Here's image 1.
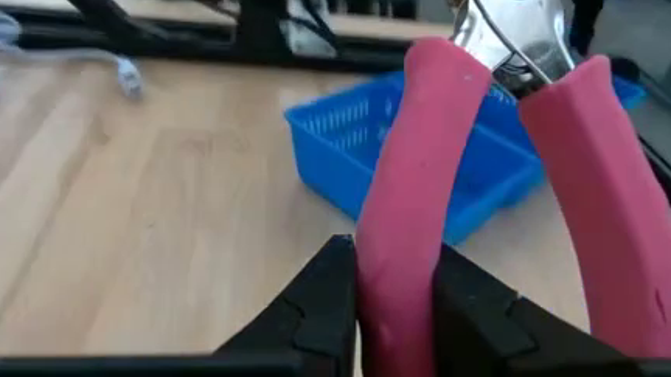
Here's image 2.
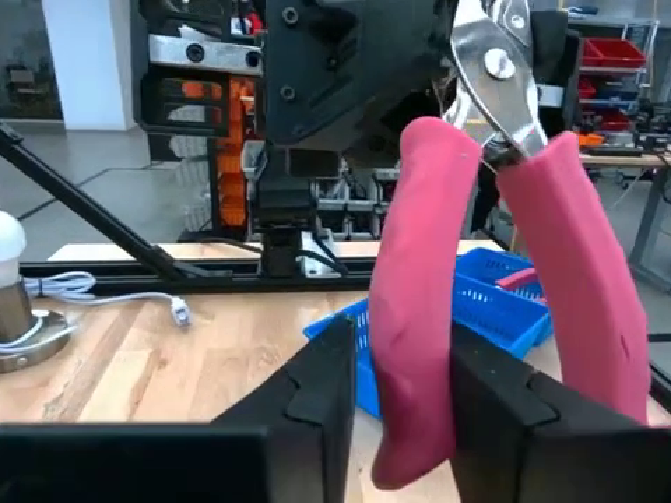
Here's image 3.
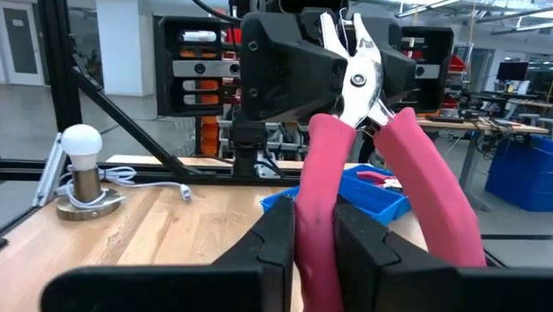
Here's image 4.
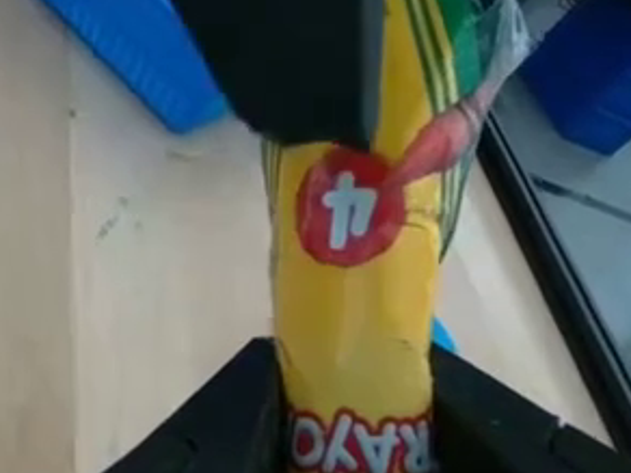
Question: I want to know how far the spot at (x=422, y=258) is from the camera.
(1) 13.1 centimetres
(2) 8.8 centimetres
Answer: 2

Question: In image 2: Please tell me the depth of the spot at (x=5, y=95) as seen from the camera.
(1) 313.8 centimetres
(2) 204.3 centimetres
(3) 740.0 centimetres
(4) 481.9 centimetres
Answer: 4

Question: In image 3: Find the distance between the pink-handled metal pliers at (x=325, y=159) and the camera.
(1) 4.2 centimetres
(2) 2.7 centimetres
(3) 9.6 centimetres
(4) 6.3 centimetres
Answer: 3

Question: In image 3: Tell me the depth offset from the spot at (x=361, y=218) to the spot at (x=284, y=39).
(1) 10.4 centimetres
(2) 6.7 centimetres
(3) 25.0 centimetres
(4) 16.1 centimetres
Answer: 2

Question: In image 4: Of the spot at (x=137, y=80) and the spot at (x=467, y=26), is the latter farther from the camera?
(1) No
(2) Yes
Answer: 1

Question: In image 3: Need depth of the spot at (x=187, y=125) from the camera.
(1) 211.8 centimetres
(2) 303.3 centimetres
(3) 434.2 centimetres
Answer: 2

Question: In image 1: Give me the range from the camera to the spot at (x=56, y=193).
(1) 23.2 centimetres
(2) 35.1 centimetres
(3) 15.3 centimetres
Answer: 2

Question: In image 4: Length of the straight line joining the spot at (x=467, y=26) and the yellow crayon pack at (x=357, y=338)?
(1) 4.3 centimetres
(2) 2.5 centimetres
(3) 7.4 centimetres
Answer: 1

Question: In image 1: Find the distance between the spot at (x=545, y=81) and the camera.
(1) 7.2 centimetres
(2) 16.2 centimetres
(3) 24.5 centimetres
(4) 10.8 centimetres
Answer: 4

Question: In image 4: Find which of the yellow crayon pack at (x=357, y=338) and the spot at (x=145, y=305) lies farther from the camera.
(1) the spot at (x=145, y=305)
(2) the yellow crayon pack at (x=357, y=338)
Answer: 1

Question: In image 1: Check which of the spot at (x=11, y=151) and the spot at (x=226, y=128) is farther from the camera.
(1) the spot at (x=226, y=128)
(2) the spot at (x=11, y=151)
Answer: 1

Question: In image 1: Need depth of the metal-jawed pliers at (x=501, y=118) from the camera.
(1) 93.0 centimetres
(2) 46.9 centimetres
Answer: 2

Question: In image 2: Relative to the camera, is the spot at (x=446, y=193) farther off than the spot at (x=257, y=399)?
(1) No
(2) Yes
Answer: 2

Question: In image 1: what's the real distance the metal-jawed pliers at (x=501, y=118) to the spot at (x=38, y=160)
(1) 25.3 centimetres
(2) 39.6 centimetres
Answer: 2

